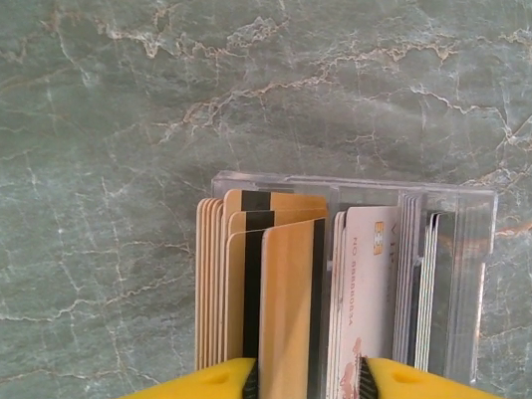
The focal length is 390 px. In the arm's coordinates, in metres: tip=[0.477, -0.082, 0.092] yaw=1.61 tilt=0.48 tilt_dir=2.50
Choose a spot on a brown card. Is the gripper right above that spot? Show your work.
Brown card: pixel (293, 246)
Spot straight below the gripper: (302, 365)
Error right in the picture ≈ -0.001 m
Error up in the picture ≈ 0.031 m
Picture right, in the arm's axes = (cos(yaw), sin(yaw)) = (cos(1.61), sin(1.61)) = (-0.039, 0.999)
Picture up, in the arm's axes = (-sin(yaw), cos(yaw)) = (-0.999, -0.039)
Move = error right × picture right + error up × picture up = -0.001 × (-0.039, 0.999) + 0.031 × (-0.999, -0.039) = (-0.031, -0.002) m
New position = tip + move = (0.477, -0.082) + (-0.031, -0.002) = (0.446, -0.084) m
Length of the move = √((-0.031)² + (-0.002)²) = 0.031 m
Lined up (within 0.02 m)? 0.031 ≥ 0.02, so no
